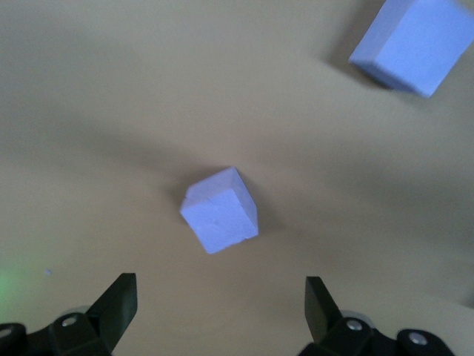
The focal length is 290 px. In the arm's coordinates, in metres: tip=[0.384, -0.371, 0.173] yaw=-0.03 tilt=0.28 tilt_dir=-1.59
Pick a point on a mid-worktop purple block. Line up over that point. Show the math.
Mid-worktop purple block: pixel (412, 44)
Going straight down, the gripper lands at: (227, 202)
Offset right in the picture ≈ 0.148 m
Offset up in the picture ≈ 0.133 m
Picture right, in the arm's axes = (cos(yaw), sin(yaw)) = (cos(-0.03), sin(-0.03)) = (1.000, -0.030)
Picture up, in the arm's axes = (-sin(yaw), cos(yaw)) = (0.030, 1.000)
Move = offset right × picture right + offset up × picture up = 0.148 × (1.000, -0.030) + 0.133 × (0.030, 1.000) = (0.152, 0.129) m
Target = tip + move = (0.384, -0.371) + (0.152, 0.129) = (0.536, -0.242) m
Distance to move = √(0.152² + 0.129²) = 0.199 m
Lined up to begin with (within 0.02 m)? 0.199 ≥ 0.02, so no
